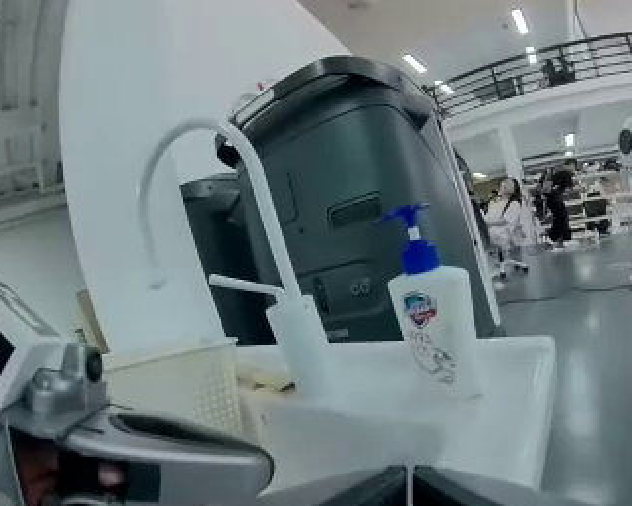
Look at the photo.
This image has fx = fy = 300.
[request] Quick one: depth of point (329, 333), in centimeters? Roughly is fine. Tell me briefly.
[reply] Point (329, 333) lies at roughly 72 centimeters from the camera.
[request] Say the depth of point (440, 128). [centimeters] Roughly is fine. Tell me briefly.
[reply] Point (440, 128) sits 72 centimeters from the camera.
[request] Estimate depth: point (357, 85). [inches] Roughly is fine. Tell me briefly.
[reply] The camera is separated from point (357, 85) by 24 inches.
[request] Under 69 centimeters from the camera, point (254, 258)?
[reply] no
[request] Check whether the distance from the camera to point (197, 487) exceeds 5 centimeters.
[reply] yes
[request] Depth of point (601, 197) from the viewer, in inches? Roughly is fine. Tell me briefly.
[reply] In camera coordinates, point (601, 197) has a depth of 141 inches.
